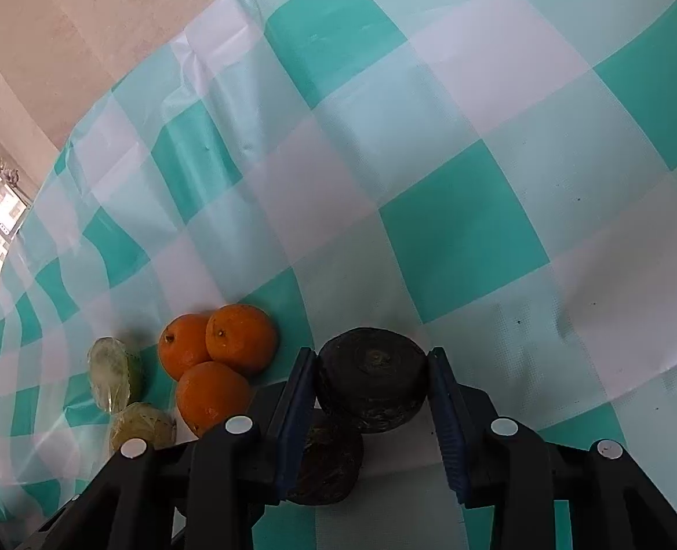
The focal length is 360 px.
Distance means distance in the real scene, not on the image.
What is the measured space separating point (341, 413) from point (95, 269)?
0.26m

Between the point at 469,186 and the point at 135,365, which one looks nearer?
the point at 469,186

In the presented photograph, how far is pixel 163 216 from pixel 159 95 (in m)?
0.08

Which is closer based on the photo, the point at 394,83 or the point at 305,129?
the point at 394,83

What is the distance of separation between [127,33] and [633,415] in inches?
37.30

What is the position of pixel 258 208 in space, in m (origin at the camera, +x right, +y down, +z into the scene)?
(-0.045, -0.036, 0.192)

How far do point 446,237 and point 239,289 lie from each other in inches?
5.02

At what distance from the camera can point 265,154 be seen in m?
0.18

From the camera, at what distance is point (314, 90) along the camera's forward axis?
0.15 meters

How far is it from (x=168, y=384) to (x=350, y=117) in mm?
209

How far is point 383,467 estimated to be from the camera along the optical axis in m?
0.12

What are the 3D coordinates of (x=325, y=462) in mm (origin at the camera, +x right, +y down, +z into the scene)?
(-6, 65, 112)

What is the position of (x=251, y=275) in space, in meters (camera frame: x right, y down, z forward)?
(-0.051, 0.000, 0.204)

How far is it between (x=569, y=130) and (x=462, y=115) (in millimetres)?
45

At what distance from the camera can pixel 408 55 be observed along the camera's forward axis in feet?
0.44

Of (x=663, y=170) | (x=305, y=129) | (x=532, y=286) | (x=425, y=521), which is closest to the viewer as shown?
(x=663, y=170)

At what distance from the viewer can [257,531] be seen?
0.407 feet

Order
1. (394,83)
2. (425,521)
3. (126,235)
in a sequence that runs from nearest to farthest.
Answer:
(425,521), (394,83), (126,235)

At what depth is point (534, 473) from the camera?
0.06 meters

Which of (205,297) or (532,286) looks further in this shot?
(205,297)

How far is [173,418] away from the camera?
0.20 metres

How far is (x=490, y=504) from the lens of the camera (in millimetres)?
62

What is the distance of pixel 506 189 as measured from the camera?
0.12 metres
